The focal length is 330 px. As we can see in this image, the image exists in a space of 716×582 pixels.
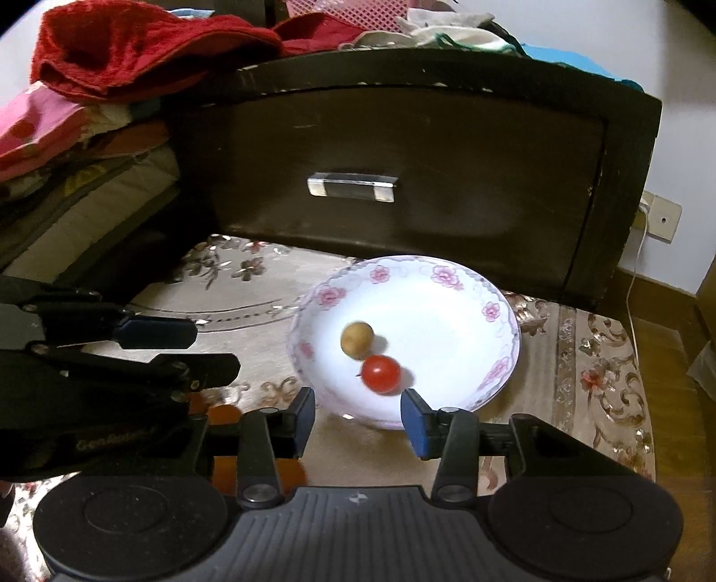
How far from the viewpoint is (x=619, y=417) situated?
0.19 m

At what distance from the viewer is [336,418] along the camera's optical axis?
23.3 cm

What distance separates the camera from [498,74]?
0.611ft

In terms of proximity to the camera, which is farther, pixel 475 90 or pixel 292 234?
pixel 292 234

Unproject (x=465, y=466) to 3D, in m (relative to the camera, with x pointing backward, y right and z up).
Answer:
(-0.066, 0.023, -0.034)

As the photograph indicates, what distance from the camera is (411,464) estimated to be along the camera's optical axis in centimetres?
20.1

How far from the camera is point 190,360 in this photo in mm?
146

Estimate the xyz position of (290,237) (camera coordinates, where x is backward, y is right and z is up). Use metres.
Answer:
(-0.395, -0.086, 0.096)

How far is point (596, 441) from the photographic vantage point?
0.606 feet

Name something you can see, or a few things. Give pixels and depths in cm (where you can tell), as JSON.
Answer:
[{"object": "white plate", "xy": [452, 273], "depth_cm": 29.5}, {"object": "small tan round fruit", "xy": [357, 339], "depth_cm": 25.4}, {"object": "red cherry tomato", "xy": [381, 374], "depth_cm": 22.6}, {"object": "clear bar handle", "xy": [352, 187]}]

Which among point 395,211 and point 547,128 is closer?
point 547,128

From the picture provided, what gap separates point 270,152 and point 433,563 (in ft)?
1.22

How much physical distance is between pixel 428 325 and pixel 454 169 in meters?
0.14

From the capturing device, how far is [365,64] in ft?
0.72

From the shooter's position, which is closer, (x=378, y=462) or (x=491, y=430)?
(x=491, y=430)

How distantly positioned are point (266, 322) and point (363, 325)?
0.10m

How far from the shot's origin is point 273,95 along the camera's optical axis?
0.879 ft

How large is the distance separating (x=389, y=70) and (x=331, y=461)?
0.30 m
